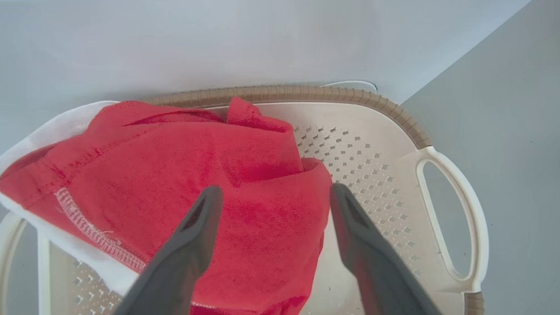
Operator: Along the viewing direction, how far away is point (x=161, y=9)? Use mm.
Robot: Roughly 134 millimeters.
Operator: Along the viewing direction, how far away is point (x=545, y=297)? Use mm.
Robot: Roughly 398 millimeters.
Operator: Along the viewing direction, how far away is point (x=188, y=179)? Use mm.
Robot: Roughly 169 millimeters.
